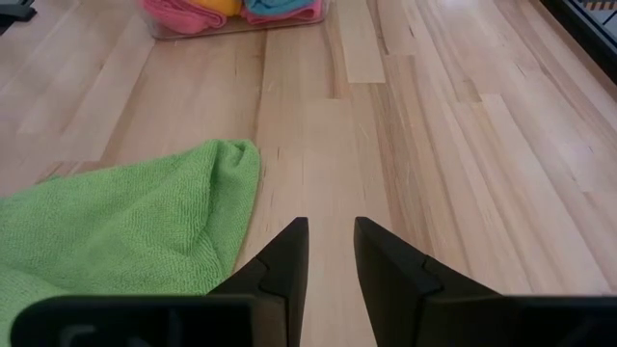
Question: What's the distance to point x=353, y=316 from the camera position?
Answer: 207 mm or so.

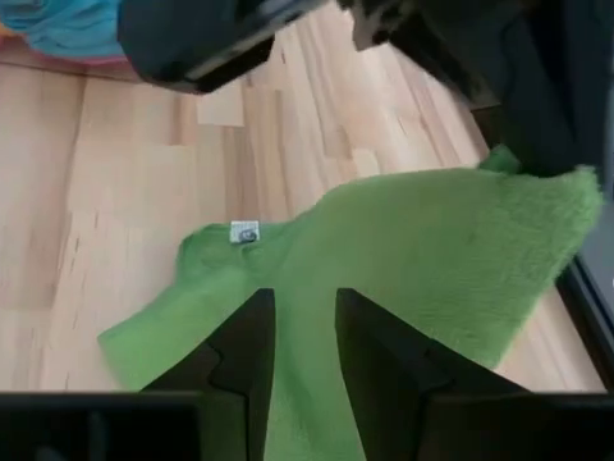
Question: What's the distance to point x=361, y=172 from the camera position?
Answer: 377 mm or so.

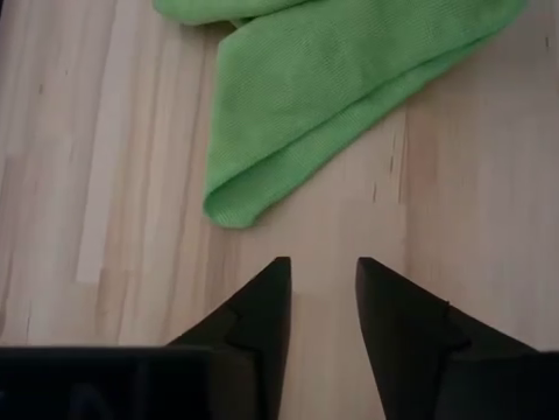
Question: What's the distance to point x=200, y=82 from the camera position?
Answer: 304 mm or so.

